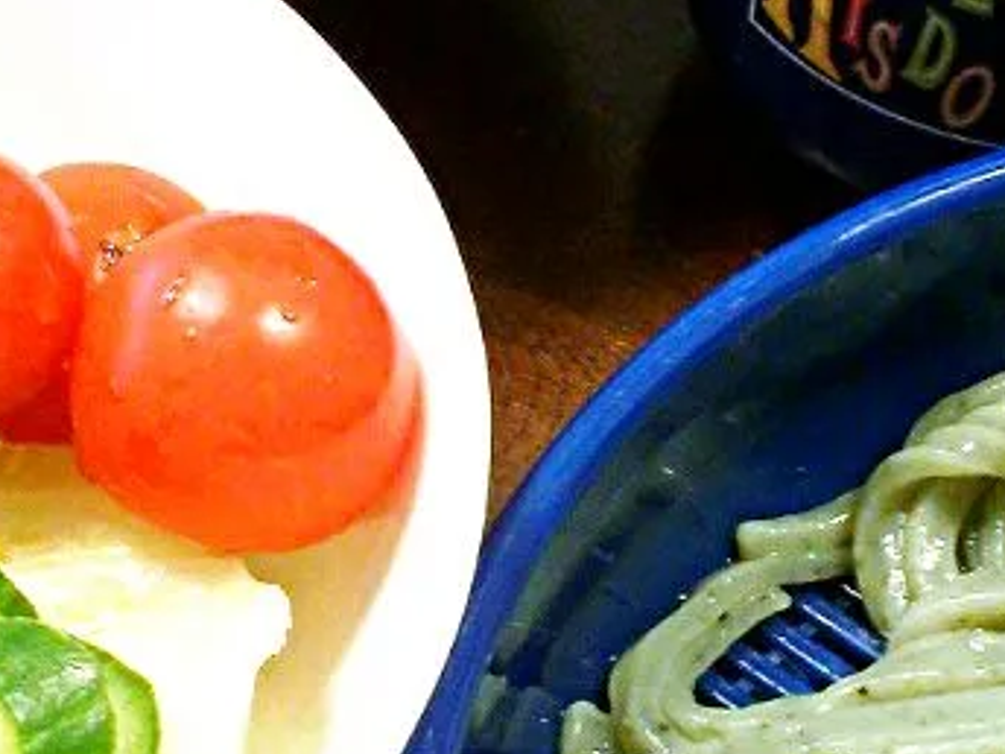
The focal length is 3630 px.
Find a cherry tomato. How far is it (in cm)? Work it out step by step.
Position in the image: (243, 384)
Edge pixels: (89, 279), (392, 486)
Apparent span = √((392 − 89)² + (486 − 279)²) = 367 px
Real span ≈ 3.0 cm
Distance from the camera = focal length × real span / apparent span = 3630 × 3.0 / 367 = 29.7 cm
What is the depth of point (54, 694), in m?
0.261
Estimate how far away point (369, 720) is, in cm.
28.0
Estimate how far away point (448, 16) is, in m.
0.391
